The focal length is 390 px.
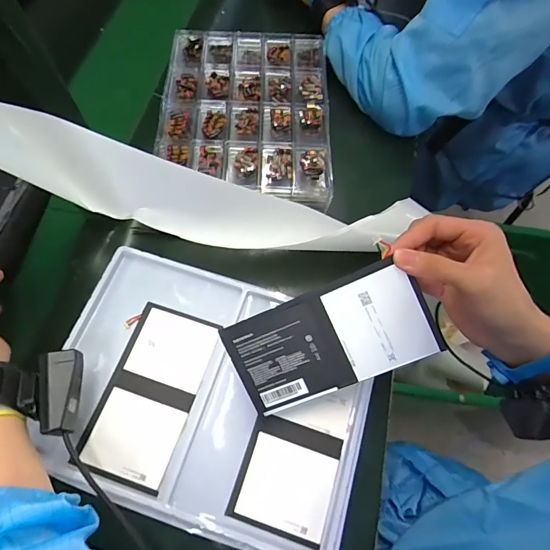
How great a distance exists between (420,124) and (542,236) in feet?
1.082

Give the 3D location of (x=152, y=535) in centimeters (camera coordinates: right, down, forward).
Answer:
(-11.1, 23.5, 35.4)

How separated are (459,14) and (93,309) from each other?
0.519 metres

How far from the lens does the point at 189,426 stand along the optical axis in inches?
15.51

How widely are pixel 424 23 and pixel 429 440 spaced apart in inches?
35.39

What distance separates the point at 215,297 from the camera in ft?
1.488

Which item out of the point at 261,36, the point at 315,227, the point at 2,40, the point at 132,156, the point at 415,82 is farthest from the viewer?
the point at 261,36

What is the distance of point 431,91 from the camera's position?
0.481 m

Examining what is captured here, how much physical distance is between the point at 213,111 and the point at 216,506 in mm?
440

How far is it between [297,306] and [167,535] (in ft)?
0.788

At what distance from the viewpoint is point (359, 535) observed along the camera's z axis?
1.215ft

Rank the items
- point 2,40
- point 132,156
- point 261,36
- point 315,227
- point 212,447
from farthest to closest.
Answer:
point 261,36 → point 315,227 → point 212,447 → point 132,156 → point 2,40

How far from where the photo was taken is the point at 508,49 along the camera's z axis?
1.444 ft

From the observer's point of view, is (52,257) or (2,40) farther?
(52,257)

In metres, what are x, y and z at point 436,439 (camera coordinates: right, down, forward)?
(0.396, 0.402, 0.959)

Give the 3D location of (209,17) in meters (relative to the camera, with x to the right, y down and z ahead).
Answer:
(-0.109, -0.428, 0.652)

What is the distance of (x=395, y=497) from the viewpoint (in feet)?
1.480

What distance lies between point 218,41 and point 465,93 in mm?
335

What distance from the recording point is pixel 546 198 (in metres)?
1.232

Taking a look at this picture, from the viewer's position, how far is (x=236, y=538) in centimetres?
35.8

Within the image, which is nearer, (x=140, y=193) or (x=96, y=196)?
(x=96, y=196)

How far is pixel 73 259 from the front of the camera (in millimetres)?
458

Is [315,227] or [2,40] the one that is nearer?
[2,40]
